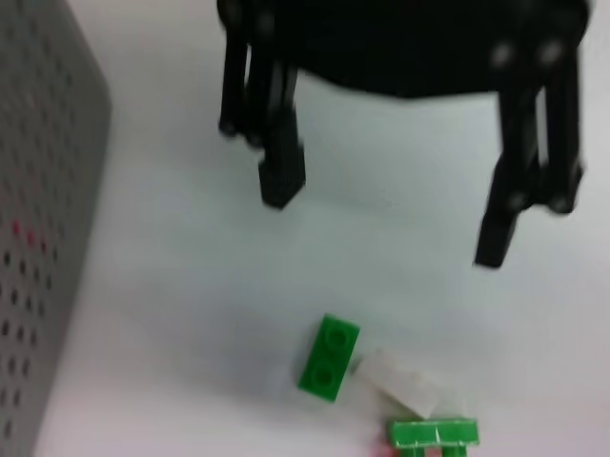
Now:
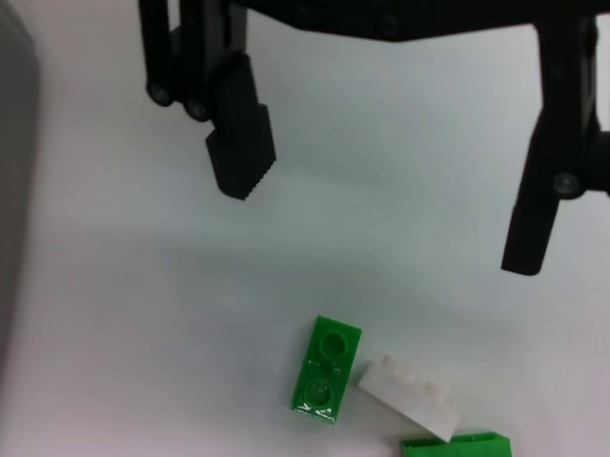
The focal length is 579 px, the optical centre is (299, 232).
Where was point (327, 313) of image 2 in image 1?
[333, 311]
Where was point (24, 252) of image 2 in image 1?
[90, 251]
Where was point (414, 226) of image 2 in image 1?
[406, 247]
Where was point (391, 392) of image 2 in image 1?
[382, 376]
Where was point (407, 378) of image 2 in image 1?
[395, 366]
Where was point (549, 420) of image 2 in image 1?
[511, 409]
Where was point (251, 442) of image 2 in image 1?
[265, 415]
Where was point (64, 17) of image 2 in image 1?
[133, 69]
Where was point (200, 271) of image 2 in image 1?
[231, 274]
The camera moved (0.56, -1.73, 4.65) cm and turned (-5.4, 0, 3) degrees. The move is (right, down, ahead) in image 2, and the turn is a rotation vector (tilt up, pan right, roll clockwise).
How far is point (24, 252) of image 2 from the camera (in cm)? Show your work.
In image 1: (90, 251)
Lens distortion: small
With the camera's turn undone = (90, 251) rotated by (5.4, 0, -3) degrees = (90, 207)
Shift in x = 90 − 24 = 66 px
Pixels from centre = 90 − 299 = -209 px
Depth = (focal length × move right − pixels from centre × move ahead) / shift = (579 × 0.56 − (-209) × 4.65) / 66 = (324.24 − (-971.85)) / 66 = 1296.09 / 66 = 19.6 cm
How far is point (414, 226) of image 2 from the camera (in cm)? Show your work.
In image 1: (406, 247)
Lens distortion: small
With the camera's turn undone = (406, 247) rotated by (5.4, 0, -3) degrees = (405, 187)
Shift in y = 187 − 226 = -39 px
Pixels from centre = 187 − 232 = -45 px
Depth = (focal length × move down − pixels from centre × move ahead) / shift = (579 × (-1.73) − (-45) × 4.65) / (-39) = (-1001.67 − (-209.25)) / (-39) = -792.42 / (-39) = 20.3 cm
